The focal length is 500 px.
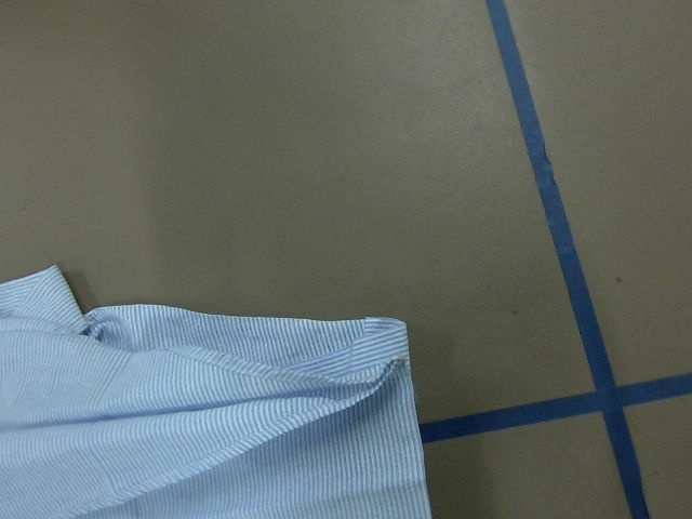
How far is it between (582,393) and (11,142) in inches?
15.12

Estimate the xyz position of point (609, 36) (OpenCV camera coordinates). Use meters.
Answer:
(0.146, -0.124, 0.278)

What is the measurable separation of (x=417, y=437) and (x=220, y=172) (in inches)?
7.40

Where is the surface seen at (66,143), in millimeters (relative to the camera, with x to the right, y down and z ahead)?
(-183, -75, 326)

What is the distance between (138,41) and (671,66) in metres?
0.324

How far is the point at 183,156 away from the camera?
30.7 cm

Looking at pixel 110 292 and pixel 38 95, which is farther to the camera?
pixel 38 95

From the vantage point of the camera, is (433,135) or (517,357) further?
(433,135)

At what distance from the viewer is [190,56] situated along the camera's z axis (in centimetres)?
32.4

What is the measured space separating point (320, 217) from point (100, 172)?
0.147m

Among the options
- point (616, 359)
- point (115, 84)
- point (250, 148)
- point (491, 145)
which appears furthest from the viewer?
point (115, 84)

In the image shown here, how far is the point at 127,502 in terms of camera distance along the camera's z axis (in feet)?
0.904

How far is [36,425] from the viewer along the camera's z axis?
292mm

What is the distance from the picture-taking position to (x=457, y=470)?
0.835ft

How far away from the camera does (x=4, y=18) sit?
35.6 cm

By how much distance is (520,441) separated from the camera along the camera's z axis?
253 mm

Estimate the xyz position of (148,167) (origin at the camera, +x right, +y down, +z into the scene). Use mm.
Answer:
(-123, -56, 310)

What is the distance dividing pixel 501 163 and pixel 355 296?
0.109 metres

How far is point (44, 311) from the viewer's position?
0.310m

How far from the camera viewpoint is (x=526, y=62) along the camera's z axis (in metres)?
0.284

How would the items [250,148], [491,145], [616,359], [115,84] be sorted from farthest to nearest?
1. [115,84]
2. [250,148]
3. [491,145]
4. [616,359]

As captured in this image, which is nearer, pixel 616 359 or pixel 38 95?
pixel 616 359

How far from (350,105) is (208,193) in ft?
0.329
